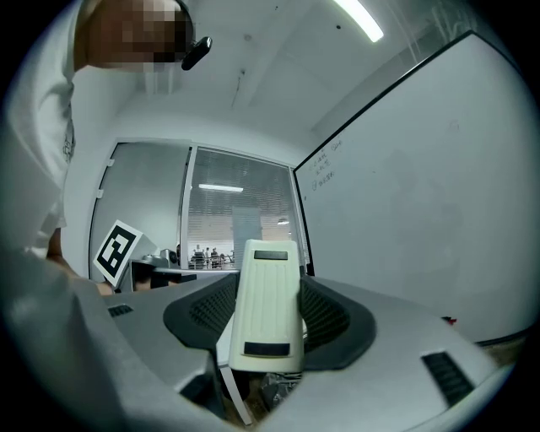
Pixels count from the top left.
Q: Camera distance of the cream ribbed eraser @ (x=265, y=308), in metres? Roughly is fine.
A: Estimated at 0.08 metres.
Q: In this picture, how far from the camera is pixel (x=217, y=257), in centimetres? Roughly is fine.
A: Around 105 centimetres.
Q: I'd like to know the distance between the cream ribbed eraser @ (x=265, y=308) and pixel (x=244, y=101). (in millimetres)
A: 2517 millimetres
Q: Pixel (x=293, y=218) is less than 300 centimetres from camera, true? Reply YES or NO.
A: YES
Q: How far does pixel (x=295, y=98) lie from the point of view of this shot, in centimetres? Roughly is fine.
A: Roughly 179 centimetres from the viewpoint.
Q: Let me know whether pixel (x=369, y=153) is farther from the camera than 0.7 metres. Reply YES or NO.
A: NO
